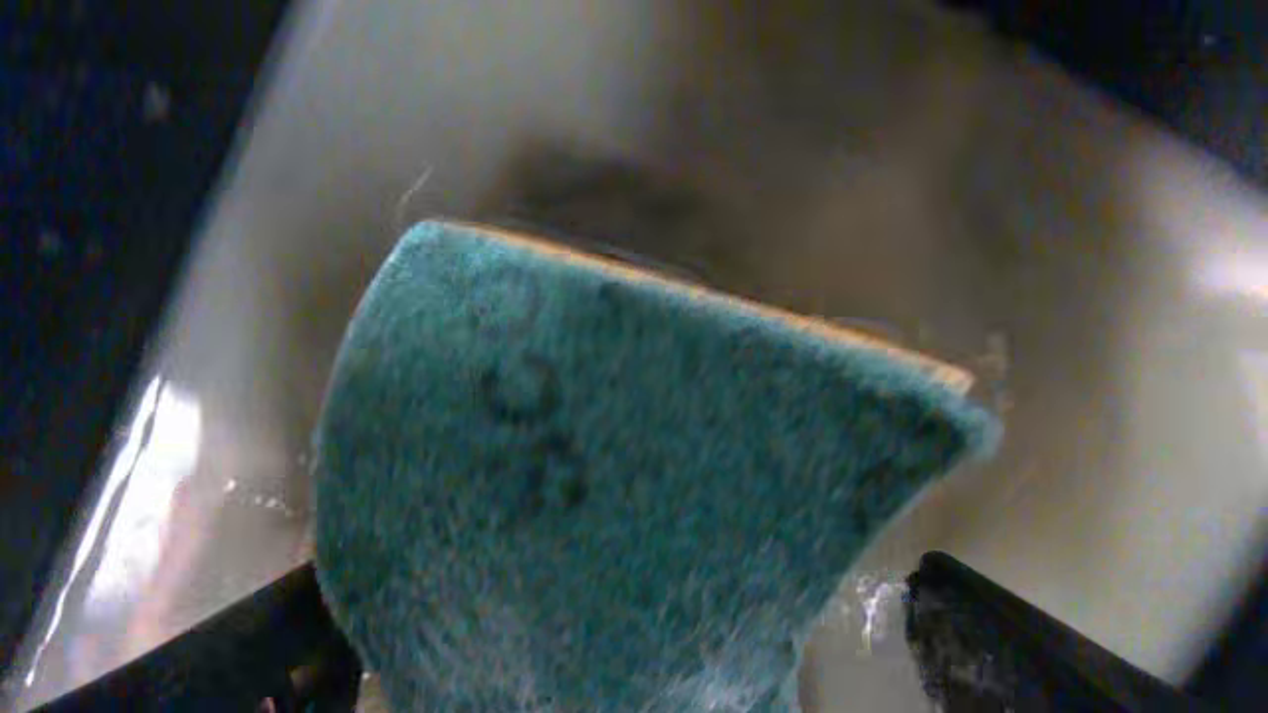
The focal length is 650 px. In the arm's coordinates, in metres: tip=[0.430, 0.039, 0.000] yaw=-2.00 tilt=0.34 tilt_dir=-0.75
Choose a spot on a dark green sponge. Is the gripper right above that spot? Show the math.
Dark green sponge: pixel (587, 515)
Going straight down, the gripper lands at: (631, 577)
Offset right in the picture ≈ -0.008 m
Offset up in the picture ≈ 0.020 m
Picture right, in the arm's axes = (cos(yaw), sin(yaw)) = (cos(-2.00), sin(-2.00)) = (-0.416, -0.909)
Picture up, in the arm's axes = (-sin(yaw), cos(yaw)) = (0.909, -0.416)
Move = offset right × picture right + offset up × picture up = -0.008 × (-0.416, -0.909) + 0.020 × (0.909, -0.416) = (0.022, -0.001) m
Goal = tip + move = (0.430, 0.039) + (0.022, -0.001) = (0.452, 0.038) m
Length of the move = √(0.022² + (-0.001)²) = 0.022 m
Lined up (within 0.02 m)? 0.022 ≥ 0.02, so no
